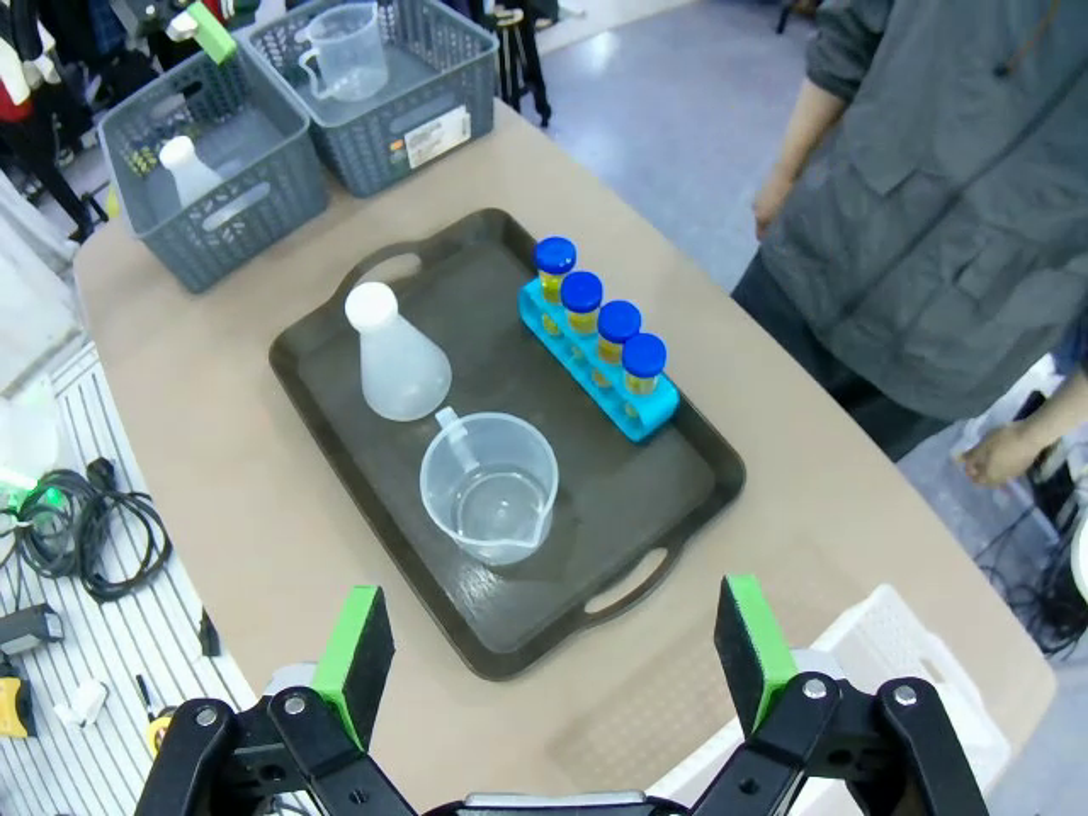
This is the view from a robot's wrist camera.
The white conical flask located at (402, 364) is approximately 2.5 inches in width.
